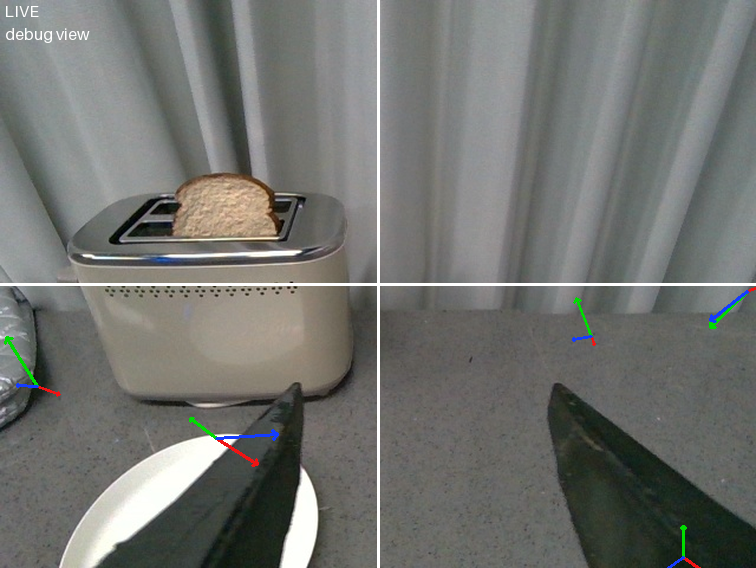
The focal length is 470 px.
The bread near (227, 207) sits 43.9 cm from the camera.
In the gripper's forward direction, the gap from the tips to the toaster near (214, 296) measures 28.1 cm.
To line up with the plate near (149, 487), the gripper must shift left.
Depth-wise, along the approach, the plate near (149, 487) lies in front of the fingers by 18.9 cm.
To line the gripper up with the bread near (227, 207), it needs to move 15.1 cm to the left.
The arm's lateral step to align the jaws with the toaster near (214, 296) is 15.5 cm to the left.
